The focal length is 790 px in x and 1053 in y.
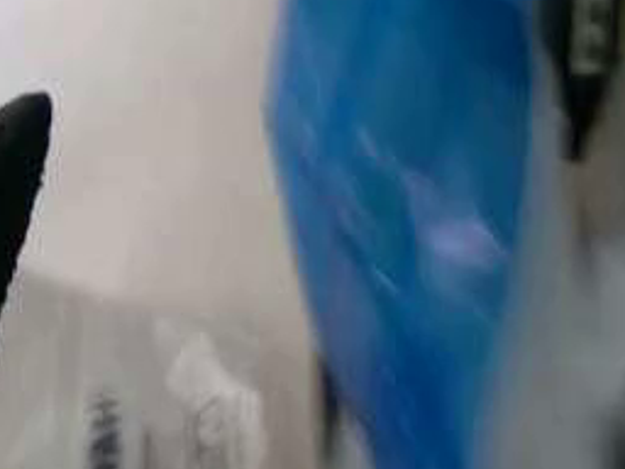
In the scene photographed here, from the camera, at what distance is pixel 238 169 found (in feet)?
2.01

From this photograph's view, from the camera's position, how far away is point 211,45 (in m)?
0.64

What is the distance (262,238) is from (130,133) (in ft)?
0.38

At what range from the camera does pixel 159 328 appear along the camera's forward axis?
1.691ft

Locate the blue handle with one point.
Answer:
(406, 167)

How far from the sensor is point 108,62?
573 millimetres

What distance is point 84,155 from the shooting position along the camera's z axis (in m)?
0.54

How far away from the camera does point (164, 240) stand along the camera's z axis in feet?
1.82

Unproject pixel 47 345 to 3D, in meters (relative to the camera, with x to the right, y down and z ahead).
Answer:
(-0.158, 0.049, 0.478)

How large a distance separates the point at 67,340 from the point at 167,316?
0.217 ft

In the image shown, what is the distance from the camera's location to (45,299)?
19.26 inches

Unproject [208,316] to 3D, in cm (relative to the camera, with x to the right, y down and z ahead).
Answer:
(-7.0, 4.1, 54.3)

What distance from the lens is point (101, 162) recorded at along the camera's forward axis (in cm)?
54.6
